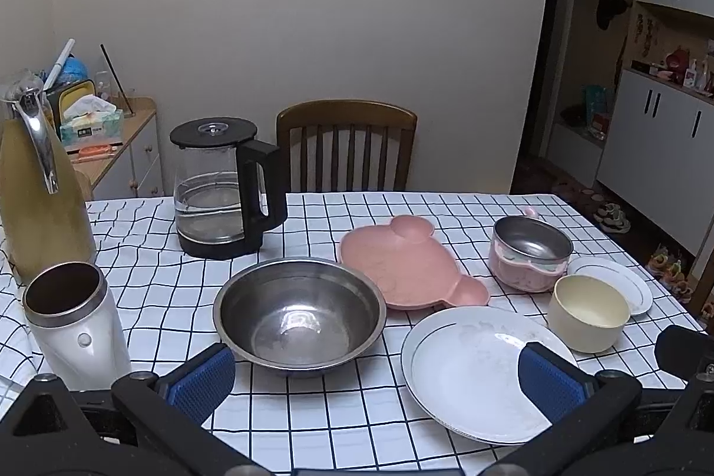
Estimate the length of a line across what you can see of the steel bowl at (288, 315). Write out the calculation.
Physical span ≈ 18.6 cm
Edges: (213, 315), (385, 315)
Span in pixels = 385 - 213 = 172 px
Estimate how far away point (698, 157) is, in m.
1.85
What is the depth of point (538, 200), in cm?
90.8
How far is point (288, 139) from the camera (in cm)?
132.5
